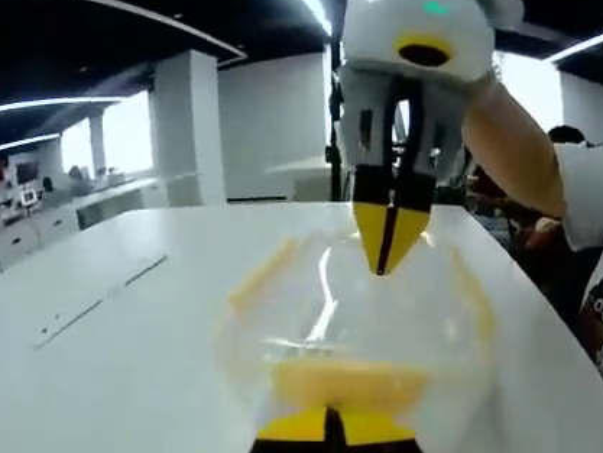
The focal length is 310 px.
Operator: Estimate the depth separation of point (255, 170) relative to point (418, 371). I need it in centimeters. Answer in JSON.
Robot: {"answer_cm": 461.7}
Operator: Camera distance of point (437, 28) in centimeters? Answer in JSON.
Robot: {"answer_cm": 9.7}
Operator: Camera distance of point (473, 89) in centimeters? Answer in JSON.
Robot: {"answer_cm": 14.8}
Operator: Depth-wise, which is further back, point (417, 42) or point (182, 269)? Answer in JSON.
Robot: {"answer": "point (182, 269)"}
